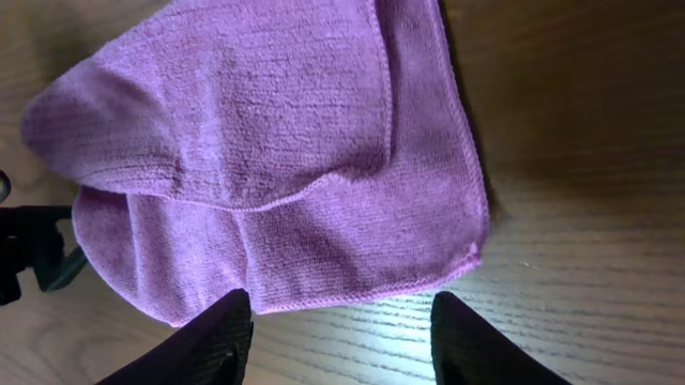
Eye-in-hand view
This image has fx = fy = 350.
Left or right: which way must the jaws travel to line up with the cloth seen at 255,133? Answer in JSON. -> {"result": "left"}
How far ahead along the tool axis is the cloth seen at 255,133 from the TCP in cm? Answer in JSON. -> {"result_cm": 10}
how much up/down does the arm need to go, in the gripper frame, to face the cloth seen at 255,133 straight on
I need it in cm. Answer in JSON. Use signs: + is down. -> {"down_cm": -2}
